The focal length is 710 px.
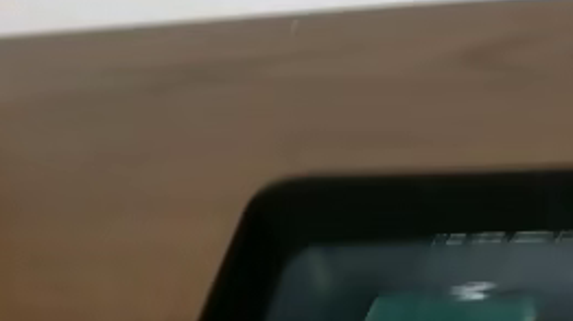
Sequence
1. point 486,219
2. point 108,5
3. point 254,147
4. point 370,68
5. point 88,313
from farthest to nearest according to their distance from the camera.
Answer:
point 108,5
point 370,68
point 254,147
point 88,313
point 486,219

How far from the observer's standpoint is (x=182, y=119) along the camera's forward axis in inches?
20.42

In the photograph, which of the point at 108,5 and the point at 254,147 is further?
the point at 108,5

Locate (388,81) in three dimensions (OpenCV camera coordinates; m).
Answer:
(0.073, -0.055, 0.499)

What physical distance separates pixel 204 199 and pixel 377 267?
12.8cm

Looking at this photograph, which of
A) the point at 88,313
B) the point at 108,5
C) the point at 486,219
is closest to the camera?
the point at 486,219

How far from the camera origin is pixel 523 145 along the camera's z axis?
1.332 feet

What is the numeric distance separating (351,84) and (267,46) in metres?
0.10

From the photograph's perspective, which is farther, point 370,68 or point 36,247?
point 370,68

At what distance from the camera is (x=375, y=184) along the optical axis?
0.35m

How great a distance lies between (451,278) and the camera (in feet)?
1.09

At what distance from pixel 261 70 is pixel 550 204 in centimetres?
28.2

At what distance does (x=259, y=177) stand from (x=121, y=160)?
0.10 metres

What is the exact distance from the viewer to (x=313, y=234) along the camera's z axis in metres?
0.37

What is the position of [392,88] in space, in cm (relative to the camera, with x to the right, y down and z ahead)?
(7.4, -5.0, 49.0)

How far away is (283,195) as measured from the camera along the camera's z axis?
356 mm

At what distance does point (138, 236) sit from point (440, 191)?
0.18m

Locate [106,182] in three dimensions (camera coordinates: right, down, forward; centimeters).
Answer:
(-11.0, 1.4, 47.4)

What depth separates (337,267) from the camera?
1.170 ft

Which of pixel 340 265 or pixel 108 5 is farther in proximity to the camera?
pixel 108 5

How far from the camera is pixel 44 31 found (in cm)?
70.2

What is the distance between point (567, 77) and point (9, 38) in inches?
20.10

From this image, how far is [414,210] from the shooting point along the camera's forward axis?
34.9 centimetres
